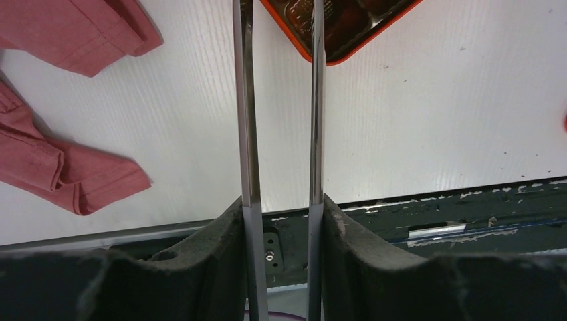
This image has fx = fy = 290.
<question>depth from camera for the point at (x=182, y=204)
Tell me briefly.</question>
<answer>The depth of the point at (x=182, y=204) is 30.9 cm.</answer>
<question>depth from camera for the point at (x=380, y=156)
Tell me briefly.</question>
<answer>The depth of the point at (x=380, y=156) is 29.3 cm.</answer>
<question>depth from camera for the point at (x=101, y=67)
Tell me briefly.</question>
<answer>The depth of the point at (x=101, y=67) is 22.0 cm.</answer>
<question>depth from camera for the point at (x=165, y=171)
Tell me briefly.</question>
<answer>The depth of the point at (x=165, y=171) is 28.7 cm.</answer>
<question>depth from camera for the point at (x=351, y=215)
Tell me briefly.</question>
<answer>The depth of the point at (x=351, y=215) is 32.9 cm.</answer>
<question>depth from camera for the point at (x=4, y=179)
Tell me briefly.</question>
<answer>The depth of the point at (x=4, y=179) is 26.6 cm.</answer>
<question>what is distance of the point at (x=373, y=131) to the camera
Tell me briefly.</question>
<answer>Along the camera's viewing axis, the point at (x=373, y=131) is 27.8 cm out.</answer>
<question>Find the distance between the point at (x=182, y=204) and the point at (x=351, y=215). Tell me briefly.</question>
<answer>From the point at (x=182, y=204) to the point at (x=351, y=215) it is 18.7 cm.</answer>
